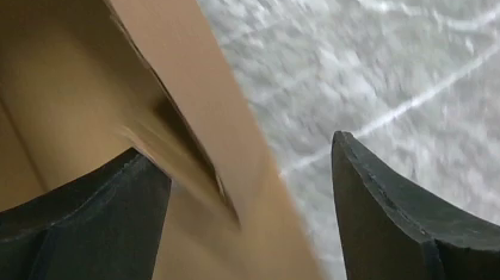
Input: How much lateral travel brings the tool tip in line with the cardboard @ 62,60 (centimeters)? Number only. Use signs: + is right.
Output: -7.6
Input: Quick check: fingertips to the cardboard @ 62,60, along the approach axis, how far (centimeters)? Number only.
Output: 4.4
